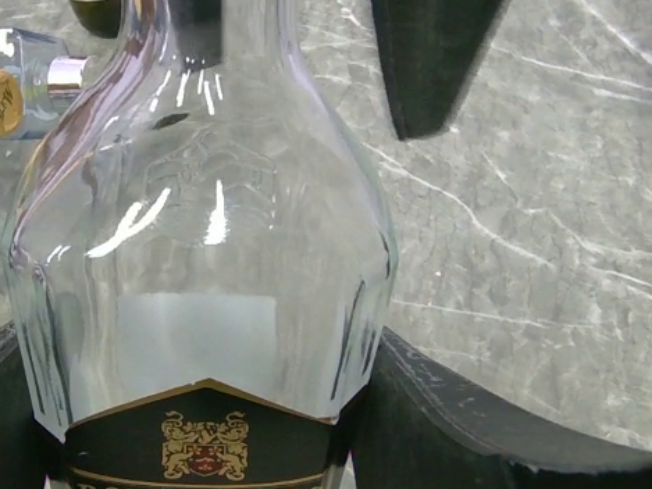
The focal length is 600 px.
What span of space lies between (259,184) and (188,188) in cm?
1.1

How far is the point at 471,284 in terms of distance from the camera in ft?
1.022

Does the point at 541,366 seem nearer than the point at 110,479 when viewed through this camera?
No

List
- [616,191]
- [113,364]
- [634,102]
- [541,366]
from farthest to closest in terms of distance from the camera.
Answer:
1. [634,102]
2. [616,191]
3. [541,366]
4. [113,364]

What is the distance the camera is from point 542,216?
0.333m

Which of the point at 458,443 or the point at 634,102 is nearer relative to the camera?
the point at 458,443

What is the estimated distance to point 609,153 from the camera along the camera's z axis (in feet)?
1.164

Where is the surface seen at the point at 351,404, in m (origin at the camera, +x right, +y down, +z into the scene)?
(0.004, 0.029, 0.112)

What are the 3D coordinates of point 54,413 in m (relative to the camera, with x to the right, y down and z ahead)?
(-0.048, 0.030, 0.100)

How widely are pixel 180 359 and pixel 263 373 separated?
14 millimetres

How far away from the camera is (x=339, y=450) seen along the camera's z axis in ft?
0.387

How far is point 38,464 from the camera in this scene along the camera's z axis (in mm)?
107

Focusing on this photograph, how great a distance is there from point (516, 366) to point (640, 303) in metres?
0.067

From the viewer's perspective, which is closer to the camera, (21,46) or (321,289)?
(321,289)

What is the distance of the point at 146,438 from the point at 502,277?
0.242 meters

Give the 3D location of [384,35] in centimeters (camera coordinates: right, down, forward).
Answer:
(0.8, -2.8, 8.3)

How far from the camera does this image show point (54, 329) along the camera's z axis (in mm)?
91

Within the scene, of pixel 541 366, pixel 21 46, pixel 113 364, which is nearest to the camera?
pixel 113 364

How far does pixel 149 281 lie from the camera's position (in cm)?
8.7

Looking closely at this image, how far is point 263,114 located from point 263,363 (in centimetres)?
4.0

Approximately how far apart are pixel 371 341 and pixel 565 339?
0.209 meters

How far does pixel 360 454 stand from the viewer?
0.119 m

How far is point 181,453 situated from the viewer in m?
0.105
